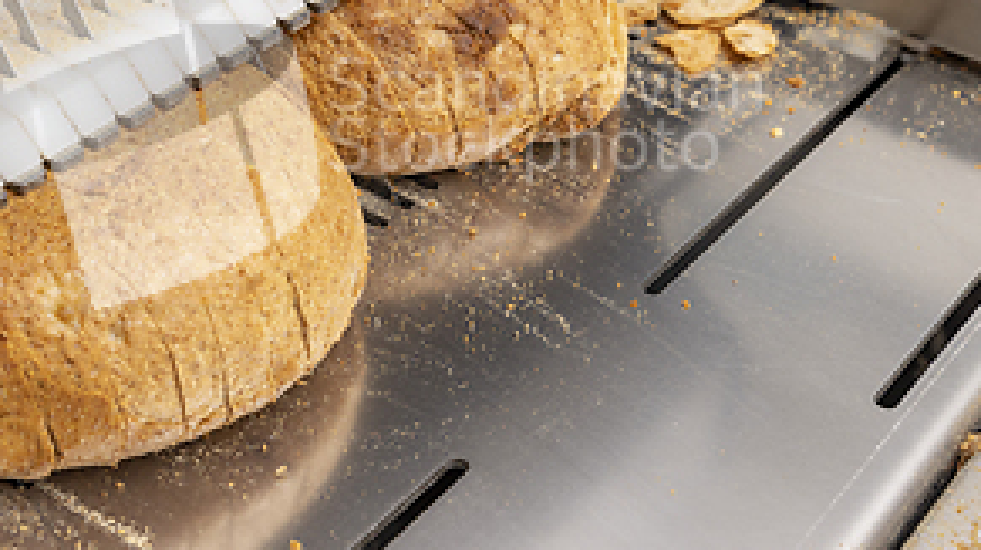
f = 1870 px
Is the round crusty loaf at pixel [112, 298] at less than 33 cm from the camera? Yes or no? No.
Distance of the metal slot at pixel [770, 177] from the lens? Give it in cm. 71.0 cm.
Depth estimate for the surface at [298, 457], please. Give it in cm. 60.6 cm.
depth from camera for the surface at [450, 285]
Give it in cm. 66.4 cm.
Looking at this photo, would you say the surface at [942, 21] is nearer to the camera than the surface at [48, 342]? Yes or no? No.
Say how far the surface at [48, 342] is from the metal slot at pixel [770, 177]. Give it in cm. 29.2 cm.
